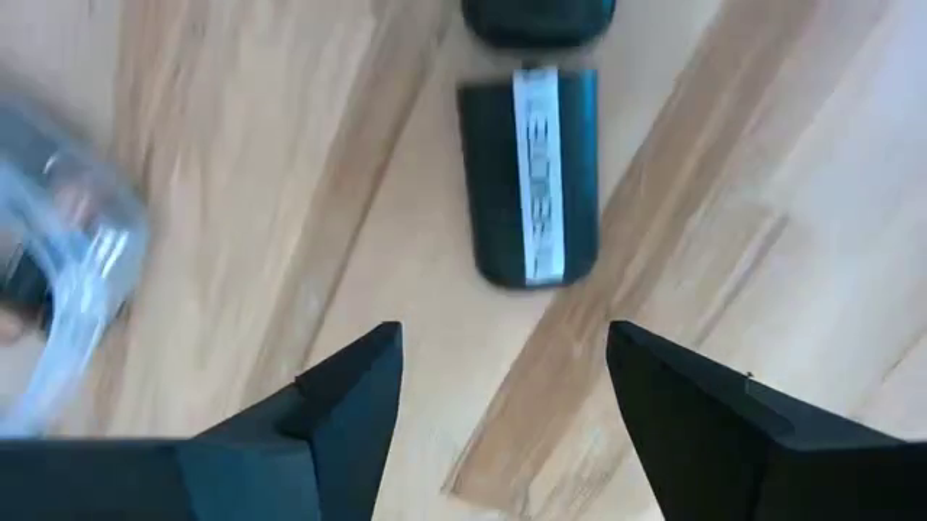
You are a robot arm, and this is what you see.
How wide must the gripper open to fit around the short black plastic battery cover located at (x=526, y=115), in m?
Approximately 0.039m

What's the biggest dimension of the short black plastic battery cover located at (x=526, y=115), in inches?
Approximately 2.5in

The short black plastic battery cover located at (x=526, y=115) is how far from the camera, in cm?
Approximately 12.9cm

